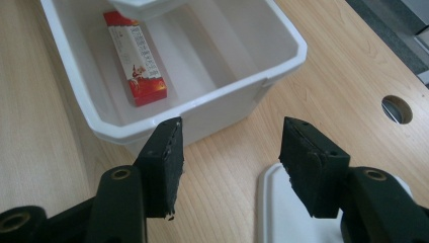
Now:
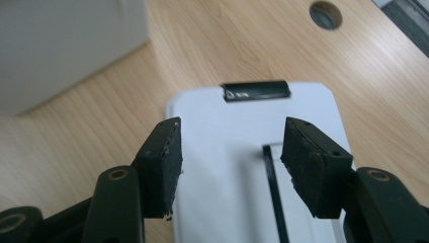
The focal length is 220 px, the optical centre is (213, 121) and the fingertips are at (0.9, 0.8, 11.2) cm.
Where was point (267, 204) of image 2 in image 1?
out of view
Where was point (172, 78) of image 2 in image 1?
[264, 148]
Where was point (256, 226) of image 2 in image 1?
out of view
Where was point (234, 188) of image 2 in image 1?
out of view
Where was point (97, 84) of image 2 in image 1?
[207, 145]
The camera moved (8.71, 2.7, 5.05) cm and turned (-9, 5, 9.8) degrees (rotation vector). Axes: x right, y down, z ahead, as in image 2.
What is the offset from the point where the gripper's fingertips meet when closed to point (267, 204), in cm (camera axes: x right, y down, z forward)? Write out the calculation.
In image 1: out of view, so can't triangulate
Depth ≈ 19.2 cm
Right of the camera = (x - centre x) × depth / focal length = (267 - 213) × 19.2 / 220 = 4.7 cm
Down from the camera = (y - centre y) × depth / focal length = (204 - 121) × 19.2 / 220 = 7.2 cm
From the fingertips = (right, down, depth) - fingertips = (4.7, 7.2, 19.2) - (0.9, 0.8, 11.2) = (3.8, 6.4, 8.0) cm
Between the fingers? no
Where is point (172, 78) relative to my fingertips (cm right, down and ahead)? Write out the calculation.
In image 1: (264, 148)
Lens distortion: small
Corrected for the turn = (264, 148) rotated by (9, -5, -9.8) degrees = (245, 106)
Disparity in x = 245 - 172 = 73 px
Pixels from centre = 245 - 213 = 32 px
Depth = (focal length × move right - pixels from centre × move ahead) / disparity = (220 × 8.71 - 32 × 5.05) / 73 = (1916.2 - 161.6) / 73 = 1754.6 / 73 = 24.0 cm
Right of the camera = (x - centre x) × depth / focal length = (172 - 213) × 24.0 / 220 = -4.5 cm
Down from the camera = (y - centre y) × depth / focal length = (78 - 121) × 24.0 / 220 = -4.7 cm
From the fingertips = (right, down, depth) - fingertips = (-4.5, -4.7, 24.0) - (0.9, 0.8, 11.2) = (-5.4, -5.5, 12.8) cm
Between the fingers? no
